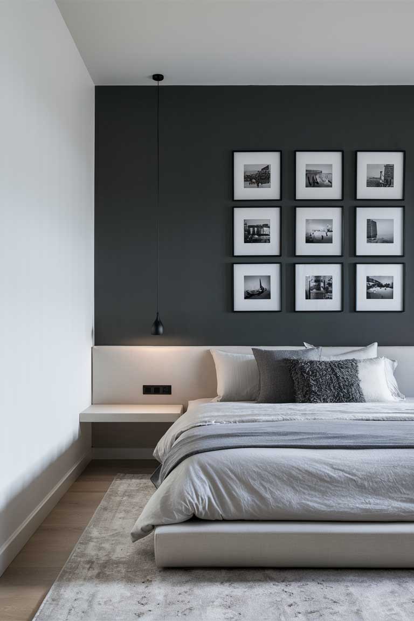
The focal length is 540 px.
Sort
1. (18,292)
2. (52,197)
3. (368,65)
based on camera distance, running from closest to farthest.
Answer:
1. (18,292)
2. (52,197)
3. (368,65)

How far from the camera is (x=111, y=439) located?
4395mm

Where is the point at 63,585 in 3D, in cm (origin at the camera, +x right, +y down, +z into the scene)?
(-59, 114, 225)

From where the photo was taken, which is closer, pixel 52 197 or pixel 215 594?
pixel 215 594

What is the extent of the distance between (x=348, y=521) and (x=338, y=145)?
308 cm

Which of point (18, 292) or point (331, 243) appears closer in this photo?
point (18, 292)

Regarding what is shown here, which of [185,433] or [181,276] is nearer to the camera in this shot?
[185,433]

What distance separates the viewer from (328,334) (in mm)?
4418

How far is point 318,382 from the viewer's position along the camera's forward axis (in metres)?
3.60

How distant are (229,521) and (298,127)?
3.22 m

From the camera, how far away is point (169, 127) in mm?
4430

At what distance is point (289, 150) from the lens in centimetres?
443

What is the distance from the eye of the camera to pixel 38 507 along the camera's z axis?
299 cm

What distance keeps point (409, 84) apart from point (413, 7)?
3.89 ft

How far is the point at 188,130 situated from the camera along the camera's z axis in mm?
4430

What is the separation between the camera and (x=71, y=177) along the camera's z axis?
3.71 m

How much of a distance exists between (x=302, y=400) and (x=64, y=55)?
2.72 metres

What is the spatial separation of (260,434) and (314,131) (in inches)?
109

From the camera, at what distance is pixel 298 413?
314cm

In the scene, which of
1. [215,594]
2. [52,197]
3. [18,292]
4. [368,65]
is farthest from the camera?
[368,65]

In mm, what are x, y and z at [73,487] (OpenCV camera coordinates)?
(-900, 1190, 3662)

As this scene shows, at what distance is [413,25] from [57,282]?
110 inches

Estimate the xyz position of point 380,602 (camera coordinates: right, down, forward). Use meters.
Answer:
(0.67, 1.13, 2.11)
